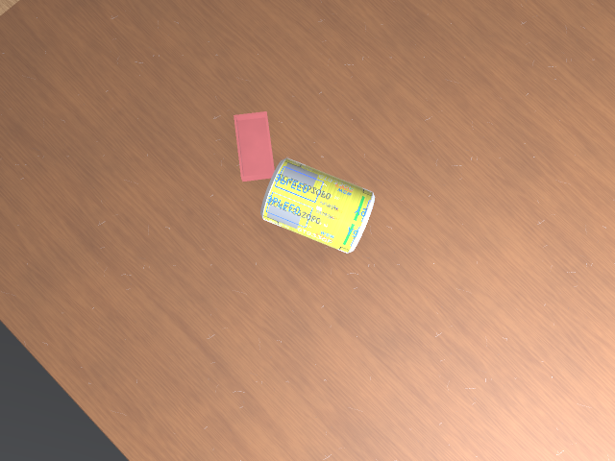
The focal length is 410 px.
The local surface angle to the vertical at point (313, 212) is 65 degrees.
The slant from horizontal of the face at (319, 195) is 5 degrees.
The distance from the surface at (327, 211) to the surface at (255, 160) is 13cm.
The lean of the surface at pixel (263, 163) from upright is 90 degrees.
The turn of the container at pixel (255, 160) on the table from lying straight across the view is 82 degrees.
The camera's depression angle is 82 degrees.
